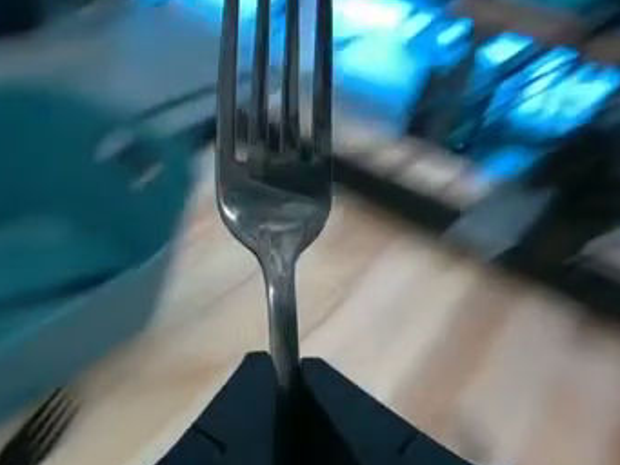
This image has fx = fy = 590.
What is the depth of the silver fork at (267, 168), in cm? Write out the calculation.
Real size ≈ 2.1 cm
Edges: (217, 168), (330, 168)
Size in pixels = 330 - 217 = 113 px
Distance = focal length · real size / size in pixels = 590 · 2.1 / 113 = 11.0 cm
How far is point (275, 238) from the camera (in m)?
0.107
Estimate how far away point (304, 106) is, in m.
0.112
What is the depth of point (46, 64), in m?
2.806
